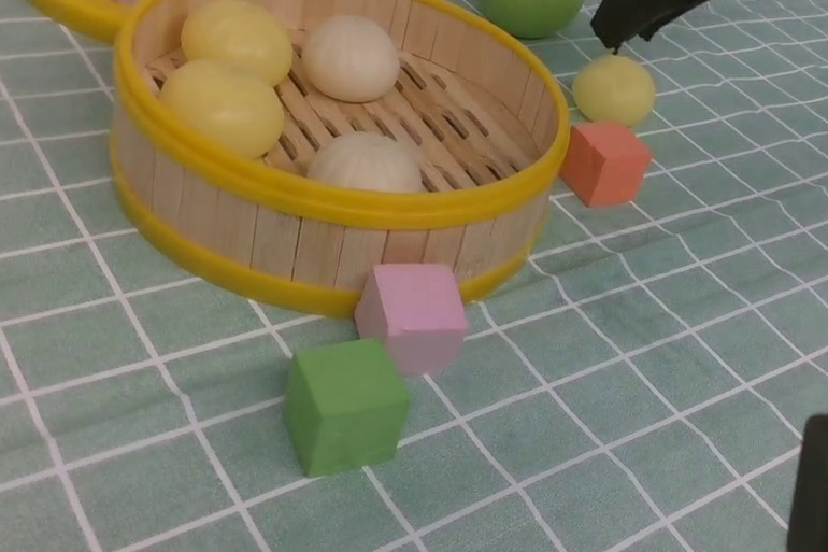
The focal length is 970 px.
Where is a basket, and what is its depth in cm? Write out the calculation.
Location: (285, 237)
Edges: (117, 91), (549, 195)
Span in the image = √((549 − 117)² + (195 − 91)²) = 444 px
Physical span ≈ 19.7 cm
Depth = focal length × physical span / span in the image = 970 × 19.7 / 444 = 43.0 cm
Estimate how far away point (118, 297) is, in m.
0.400
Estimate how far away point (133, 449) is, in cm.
34.6
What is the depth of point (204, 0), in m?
0.505
